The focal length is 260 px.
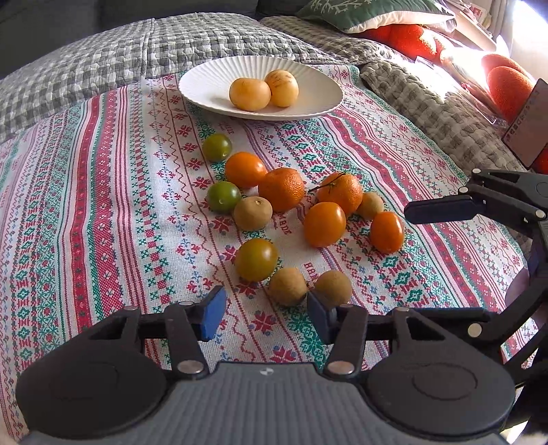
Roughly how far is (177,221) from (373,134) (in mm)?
276

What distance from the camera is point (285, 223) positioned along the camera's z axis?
0.685 feet

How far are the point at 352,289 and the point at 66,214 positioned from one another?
25.7 centimetres

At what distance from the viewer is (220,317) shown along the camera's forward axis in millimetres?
132

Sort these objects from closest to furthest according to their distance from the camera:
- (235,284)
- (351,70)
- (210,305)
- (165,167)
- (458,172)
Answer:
1. (210,305)
2. (235,284)
3. (165,167)
4. (458,172)
5. (351,70)

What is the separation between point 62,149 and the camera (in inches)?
9.31

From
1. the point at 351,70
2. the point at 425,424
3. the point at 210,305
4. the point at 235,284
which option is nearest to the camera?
the point at 425,424

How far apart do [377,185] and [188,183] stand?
18.9 centimetres

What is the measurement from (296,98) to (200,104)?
12.7 cm

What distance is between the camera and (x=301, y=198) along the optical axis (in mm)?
206

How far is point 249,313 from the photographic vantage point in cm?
16.2

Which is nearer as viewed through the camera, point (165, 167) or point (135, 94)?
point (165, 167)

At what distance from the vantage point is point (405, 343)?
0.225 feet

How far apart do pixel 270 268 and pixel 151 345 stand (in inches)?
3.68

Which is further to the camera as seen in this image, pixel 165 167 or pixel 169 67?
pixel 169 67

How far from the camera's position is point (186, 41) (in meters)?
0.346

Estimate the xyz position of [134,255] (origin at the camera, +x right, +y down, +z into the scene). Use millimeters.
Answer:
(-98, 15, 172)

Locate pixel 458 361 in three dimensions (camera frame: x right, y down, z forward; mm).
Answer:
(55, 36, 50)

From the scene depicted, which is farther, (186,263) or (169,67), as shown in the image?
(169,67)

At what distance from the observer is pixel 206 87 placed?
0.292 metres

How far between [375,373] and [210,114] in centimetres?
31.3

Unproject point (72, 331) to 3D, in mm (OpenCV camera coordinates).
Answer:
(-140, 70, 134)

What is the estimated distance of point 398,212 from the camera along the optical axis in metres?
0.229
